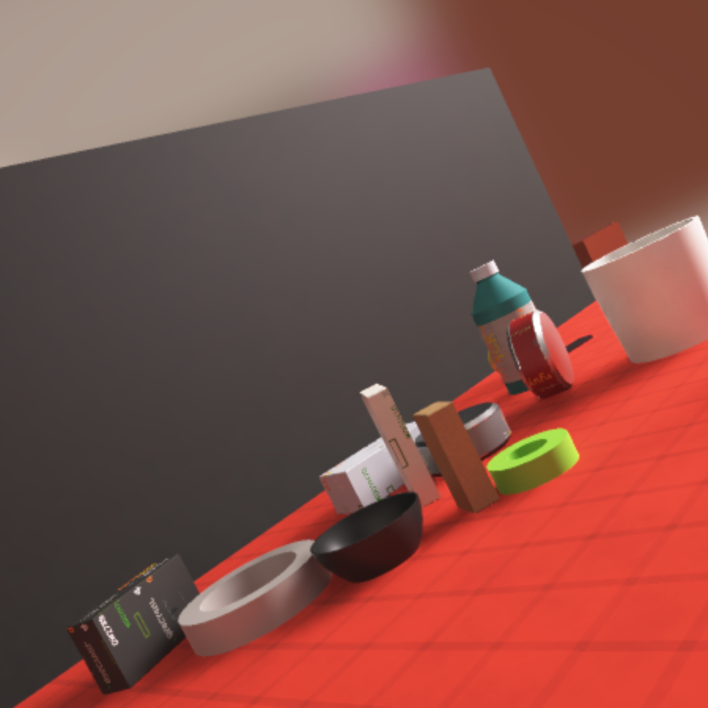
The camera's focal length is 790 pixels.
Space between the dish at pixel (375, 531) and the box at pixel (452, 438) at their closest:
2.7 cm
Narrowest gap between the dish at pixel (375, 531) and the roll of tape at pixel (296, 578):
0.4 cm
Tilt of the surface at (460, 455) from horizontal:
90 degrees
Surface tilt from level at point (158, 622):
90 degrees
